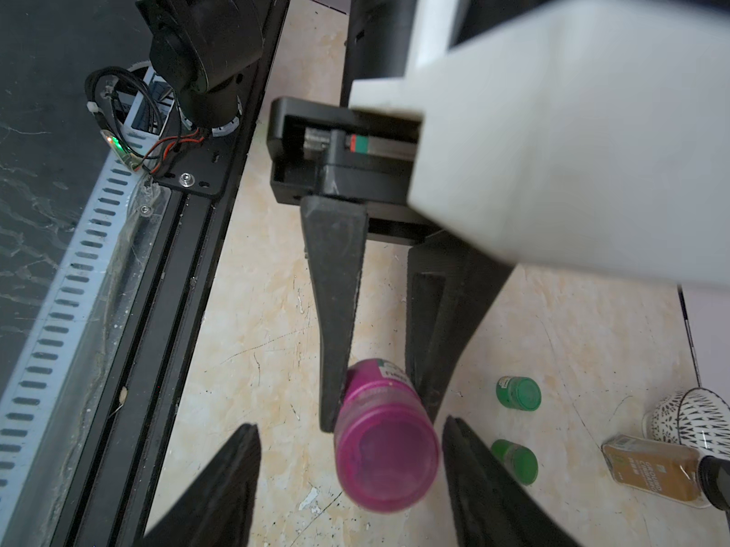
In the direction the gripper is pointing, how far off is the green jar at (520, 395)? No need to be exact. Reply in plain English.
Counting only the direction the gripper points, the green jar at (520, 395) is ahead of the jaw tips by 18 cm.
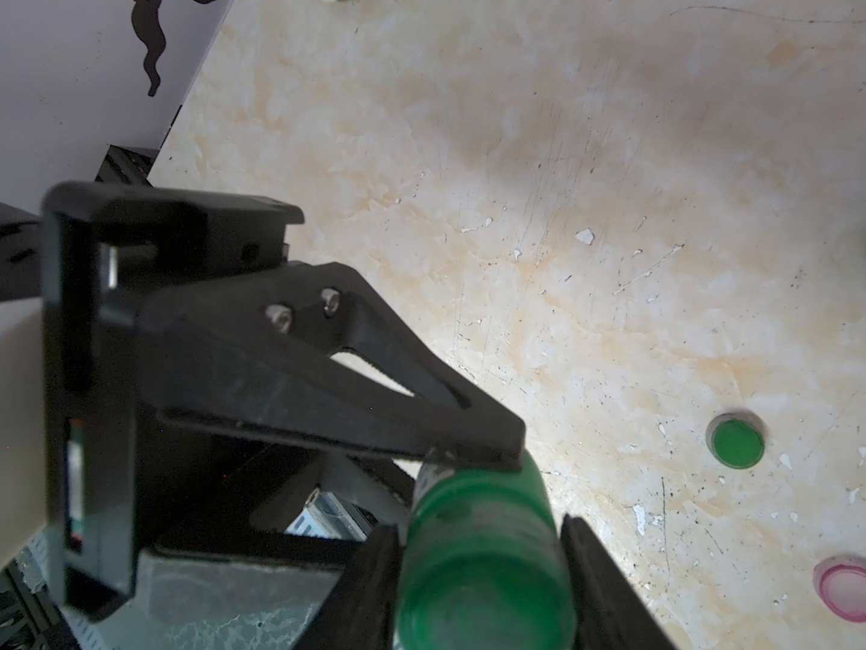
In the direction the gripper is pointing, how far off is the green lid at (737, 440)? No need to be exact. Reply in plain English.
Counting only the direction the gripper points, the green lid at (737, 440) is ahead of the jaw tips by 15 cm.
